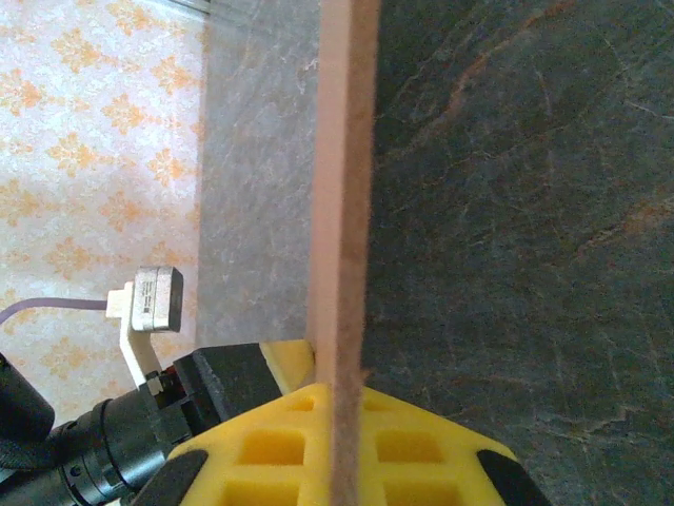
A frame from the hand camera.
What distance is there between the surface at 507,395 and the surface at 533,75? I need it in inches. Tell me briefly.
I get 5.9 inches.
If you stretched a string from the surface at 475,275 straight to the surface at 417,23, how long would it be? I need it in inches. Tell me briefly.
My estimate is 6.1 inches.
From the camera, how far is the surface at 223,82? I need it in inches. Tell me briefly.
Looks like 20.6 inches.
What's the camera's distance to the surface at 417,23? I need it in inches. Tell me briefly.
About 9.7 inches from the camera.
